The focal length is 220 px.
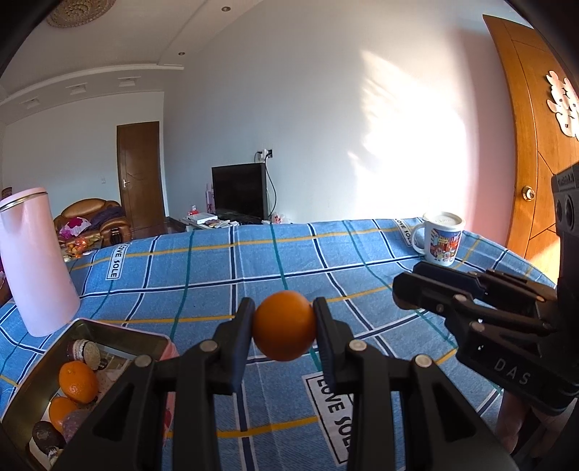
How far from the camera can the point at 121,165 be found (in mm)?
3040

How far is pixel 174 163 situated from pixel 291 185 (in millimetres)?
2684

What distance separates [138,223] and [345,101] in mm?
4044

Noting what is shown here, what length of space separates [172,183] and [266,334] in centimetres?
410.8

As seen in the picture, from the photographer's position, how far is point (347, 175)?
126.3 cm

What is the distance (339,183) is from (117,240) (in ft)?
9.34

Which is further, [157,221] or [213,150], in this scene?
[157,221]

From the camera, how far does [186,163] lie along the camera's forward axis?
2866 mm

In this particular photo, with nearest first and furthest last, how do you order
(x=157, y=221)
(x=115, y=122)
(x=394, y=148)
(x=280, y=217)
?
(x=394, y=148)
(x=280, y=217)
(x=115, y=122)
(x=157, y=221)

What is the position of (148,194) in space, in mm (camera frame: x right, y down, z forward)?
(-2598, -1032, 3614)

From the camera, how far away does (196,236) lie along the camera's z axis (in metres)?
0.40

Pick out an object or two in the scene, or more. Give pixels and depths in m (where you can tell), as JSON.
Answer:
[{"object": "television", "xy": [239, 190], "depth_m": 1.791}, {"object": "wooden door", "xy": [525, 152]}, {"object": "tall pink kettle", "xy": [34, 261]}, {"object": "open metal tin", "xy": [119, 335], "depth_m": 0.172}]

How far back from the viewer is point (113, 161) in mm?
2873

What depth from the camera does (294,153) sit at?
4.905 ft

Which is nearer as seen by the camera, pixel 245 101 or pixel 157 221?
pixel 245 101

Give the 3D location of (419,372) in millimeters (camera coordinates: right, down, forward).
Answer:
(48, 43, 57)

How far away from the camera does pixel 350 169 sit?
1234 millimetres

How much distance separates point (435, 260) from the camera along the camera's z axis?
38.2cm
